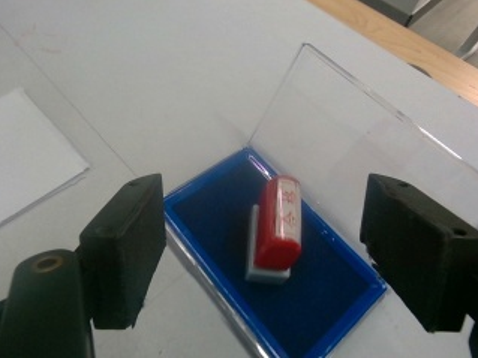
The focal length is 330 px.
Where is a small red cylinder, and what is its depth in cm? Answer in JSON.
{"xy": [277, 247], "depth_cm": 15.7}
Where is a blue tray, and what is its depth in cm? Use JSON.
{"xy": [300, 315], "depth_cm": 18.5}
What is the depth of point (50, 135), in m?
0.248
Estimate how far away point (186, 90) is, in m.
0.292
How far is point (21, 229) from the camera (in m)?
0.209
